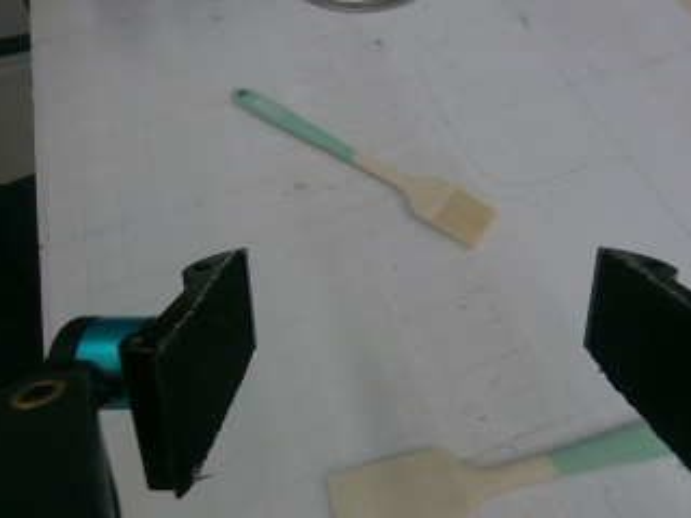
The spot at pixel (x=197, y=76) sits 36 centimetres from the camera.
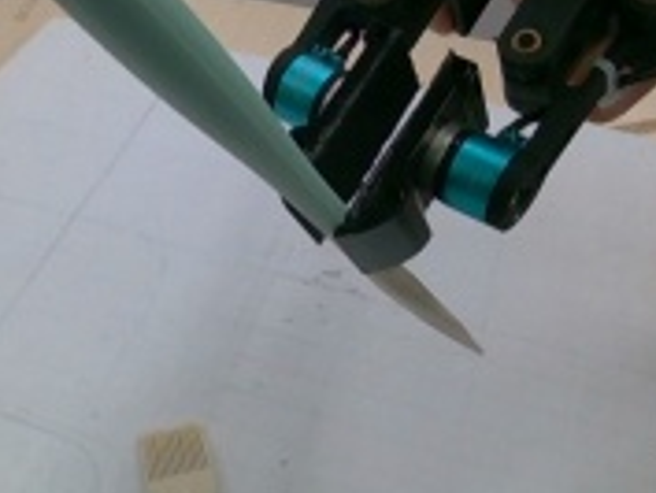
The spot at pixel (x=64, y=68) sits 58 centimetres from the camera.
